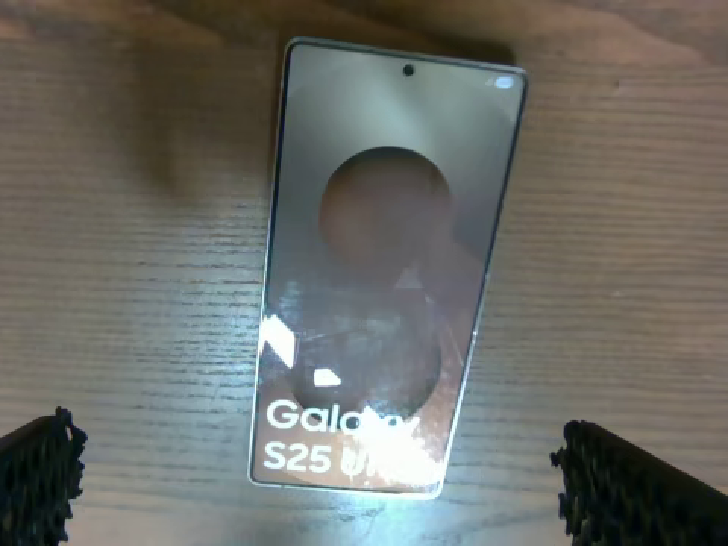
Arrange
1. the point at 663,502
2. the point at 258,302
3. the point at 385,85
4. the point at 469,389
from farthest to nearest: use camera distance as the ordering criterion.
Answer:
the point at 469,389 > the point at 258,302 > the point at 385,85 > the point at 663,502

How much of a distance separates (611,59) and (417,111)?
7.1 centimetres

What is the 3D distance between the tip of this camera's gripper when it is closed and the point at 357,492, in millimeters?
118

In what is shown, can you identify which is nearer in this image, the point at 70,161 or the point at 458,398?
the point at 70,161

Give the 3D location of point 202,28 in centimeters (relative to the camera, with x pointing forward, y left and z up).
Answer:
(15.1, 5.1, 7.7)

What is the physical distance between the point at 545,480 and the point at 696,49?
0.174 m

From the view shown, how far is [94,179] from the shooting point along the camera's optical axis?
6.26 inches

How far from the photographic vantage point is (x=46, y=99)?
150 millimetres

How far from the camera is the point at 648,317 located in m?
0.200

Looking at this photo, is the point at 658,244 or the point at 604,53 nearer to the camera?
the point at 604,53

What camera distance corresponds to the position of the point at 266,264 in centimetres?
16.7

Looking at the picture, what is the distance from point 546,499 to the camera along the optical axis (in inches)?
8.67

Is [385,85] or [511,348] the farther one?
[511,348]

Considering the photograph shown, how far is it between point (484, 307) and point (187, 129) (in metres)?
0.124

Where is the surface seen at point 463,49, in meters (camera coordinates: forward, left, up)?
(0.163, -0.032, 0.073)

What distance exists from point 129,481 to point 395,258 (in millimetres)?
140

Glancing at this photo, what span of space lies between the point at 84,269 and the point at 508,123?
5.99 inches

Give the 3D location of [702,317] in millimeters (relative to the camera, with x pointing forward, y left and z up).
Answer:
(203, -134, -18)

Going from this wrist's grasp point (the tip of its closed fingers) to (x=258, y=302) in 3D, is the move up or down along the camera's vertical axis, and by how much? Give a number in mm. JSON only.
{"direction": "up", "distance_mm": 23}

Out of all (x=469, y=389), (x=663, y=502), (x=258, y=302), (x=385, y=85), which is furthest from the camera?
(x=469, y=389)

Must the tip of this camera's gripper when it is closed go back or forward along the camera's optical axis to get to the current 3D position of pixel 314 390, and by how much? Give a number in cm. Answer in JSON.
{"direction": "forward", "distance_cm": 8.8}

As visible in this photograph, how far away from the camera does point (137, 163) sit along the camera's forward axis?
0.159 metres

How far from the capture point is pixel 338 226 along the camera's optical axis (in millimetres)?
168

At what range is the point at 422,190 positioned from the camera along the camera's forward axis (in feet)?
0.545

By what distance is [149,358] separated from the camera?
0.179 m

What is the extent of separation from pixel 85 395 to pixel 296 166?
11.9 centimetres

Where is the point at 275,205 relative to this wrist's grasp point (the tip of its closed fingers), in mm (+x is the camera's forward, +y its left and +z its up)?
(67, 22, 56)
